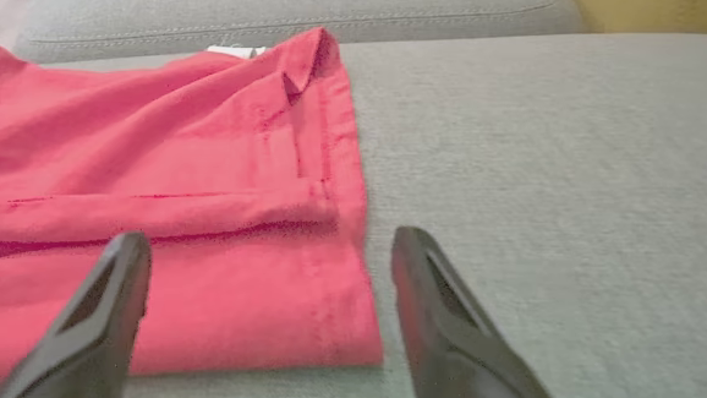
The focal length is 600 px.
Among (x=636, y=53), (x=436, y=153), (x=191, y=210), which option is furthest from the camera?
(x=636, y=53)

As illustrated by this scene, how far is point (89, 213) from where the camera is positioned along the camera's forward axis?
0.624 ft

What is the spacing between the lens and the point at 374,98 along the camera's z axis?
309 mm

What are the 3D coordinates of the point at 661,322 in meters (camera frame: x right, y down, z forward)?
(0.092, 0.037, 0.195)

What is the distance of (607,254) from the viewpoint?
0.219 meters

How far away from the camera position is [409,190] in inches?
9.58

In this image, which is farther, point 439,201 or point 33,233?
point 439,201

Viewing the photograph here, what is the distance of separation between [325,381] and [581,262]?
0.323ft

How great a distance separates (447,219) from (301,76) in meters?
0.125

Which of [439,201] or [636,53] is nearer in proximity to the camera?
[439,201]

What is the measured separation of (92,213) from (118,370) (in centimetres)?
12.2

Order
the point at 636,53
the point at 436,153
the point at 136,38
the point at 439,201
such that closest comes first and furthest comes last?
the point at 439,201 < the point at 436,153 < the point at 636,53 < the point at 136,38

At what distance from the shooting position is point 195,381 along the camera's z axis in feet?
0.552

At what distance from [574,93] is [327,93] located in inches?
4.89

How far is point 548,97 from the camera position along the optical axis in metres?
0.316

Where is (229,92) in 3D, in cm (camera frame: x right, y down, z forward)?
(-6.2, -5.3, 29.3)

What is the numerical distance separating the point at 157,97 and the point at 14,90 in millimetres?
90

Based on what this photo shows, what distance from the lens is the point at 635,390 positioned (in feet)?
0.578

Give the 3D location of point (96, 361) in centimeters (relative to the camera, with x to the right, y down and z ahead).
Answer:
(-3.4, 2.2, 7.6)

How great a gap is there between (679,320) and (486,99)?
0.147 m

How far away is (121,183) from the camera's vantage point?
0.237 meters

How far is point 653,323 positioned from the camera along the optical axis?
195 millimetres

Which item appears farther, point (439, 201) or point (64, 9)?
point (64, 9)
